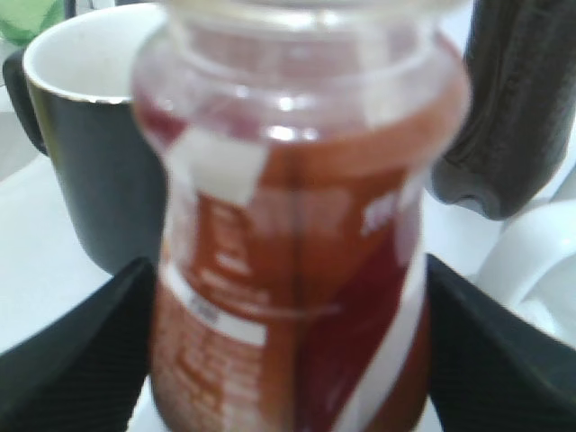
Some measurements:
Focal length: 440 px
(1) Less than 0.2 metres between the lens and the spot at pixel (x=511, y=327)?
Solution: Yes.
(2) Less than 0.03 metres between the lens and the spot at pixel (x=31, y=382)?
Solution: No.
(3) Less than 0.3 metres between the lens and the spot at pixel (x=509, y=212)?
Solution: Yes.
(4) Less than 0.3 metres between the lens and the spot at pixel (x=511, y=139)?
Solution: Yes.
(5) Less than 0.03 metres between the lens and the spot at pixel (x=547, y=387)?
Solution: No.
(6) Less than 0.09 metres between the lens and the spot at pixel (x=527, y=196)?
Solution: No.
